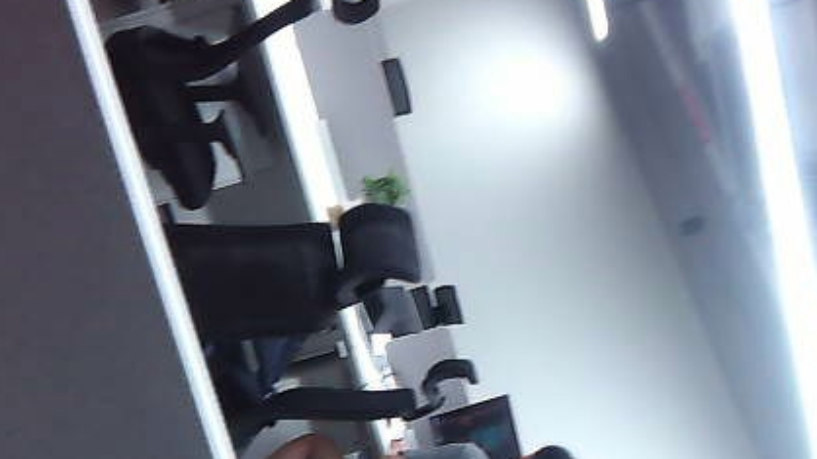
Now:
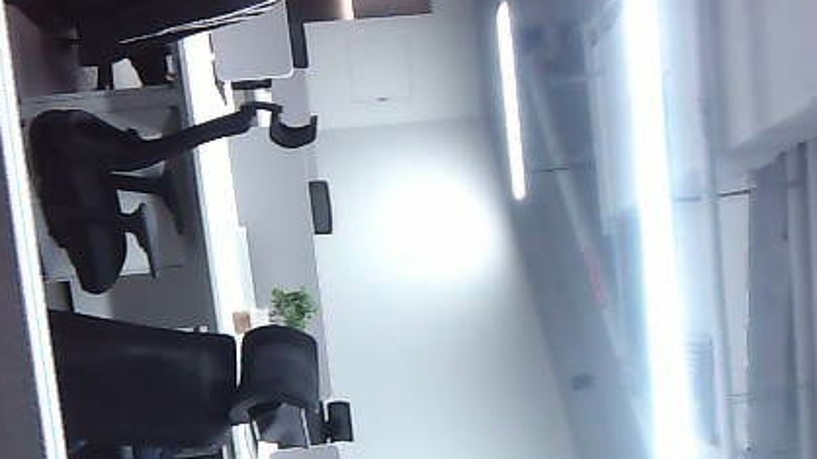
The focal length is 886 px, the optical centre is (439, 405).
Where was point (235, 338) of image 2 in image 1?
[331, 225]
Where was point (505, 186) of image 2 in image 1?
[585, 29]
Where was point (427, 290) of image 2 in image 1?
[516, 155]
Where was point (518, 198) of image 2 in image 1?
[601, 39]
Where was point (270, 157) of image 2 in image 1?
[337, 37]
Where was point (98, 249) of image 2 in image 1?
[190, 165]
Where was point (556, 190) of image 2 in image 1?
[640, 23]
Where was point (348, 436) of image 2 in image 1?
[458, 318]
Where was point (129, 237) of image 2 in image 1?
[216, 146]
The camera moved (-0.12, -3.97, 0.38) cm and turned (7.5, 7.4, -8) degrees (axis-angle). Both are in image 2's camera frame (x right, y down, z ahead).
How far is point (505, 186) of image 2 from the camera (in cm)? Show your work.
Same point in image 1: (585, 29)
Lens distortion: small
Corrected for the turn = (585, 29) rotated by (-7.5, -7.4, 8) degrees = (506, 178)
Disparity in y = 178 - 186 = -8 px, too small to triangulate
Depth by eye ≈ 562.5 cm
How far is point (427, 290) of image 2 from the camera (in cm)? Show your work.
Same point in image 1: (516, 155)
Lens distortion: small
Corrected for the turn = (516, 155) rotated by (-7.5, -7.4, 8) degrees = (426, 282)
Disparity in y = 282 - 290 = -8 px, too small to triangulate
Depth by eye ≈ 535.3 cm
